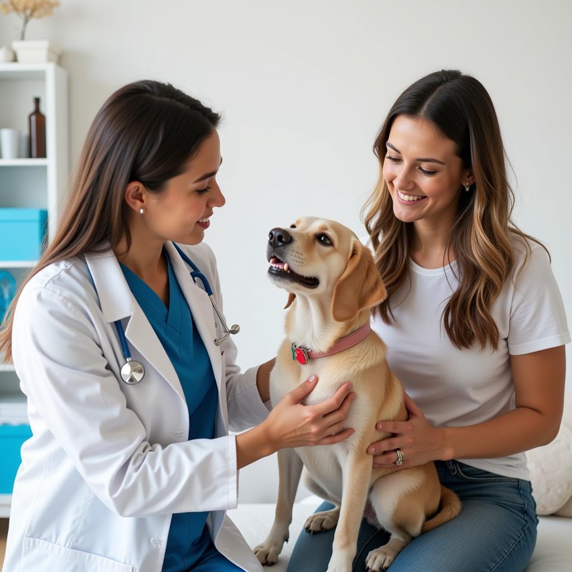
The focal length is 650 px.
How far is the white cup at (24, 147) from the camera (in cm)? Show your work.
Edges: (25, 133), (24, 158)
Real size ≈ 12.4 cm
Size in the image = √((25 − 24)² + (158 − 133)²) = 25 px
Depth = focal length × real size ÷ size in the image = 650 × 12.4 ÷ 25 = 322.4 cm
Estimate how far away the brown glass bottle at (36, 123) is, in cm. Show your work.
Edges: (37, 97), (37, 158)
Real size ≈ 29.9 cm
Size in the image = 158 − 97 = 61 px
Depth = focal length × real size ÷ size in the image = 650 × 29.9 ÷ 61 = 318.6 cm
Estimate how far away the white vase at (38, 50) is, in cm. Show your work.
Edges: (14, 52), (59, 52)
Real size ≈ 21.2 cm
Size in the image = 59 − 14 = 45 px
Depth = focal length × real size ÷ size in the image = 650 × 21.2 ÷ 45 = 306.2 cm
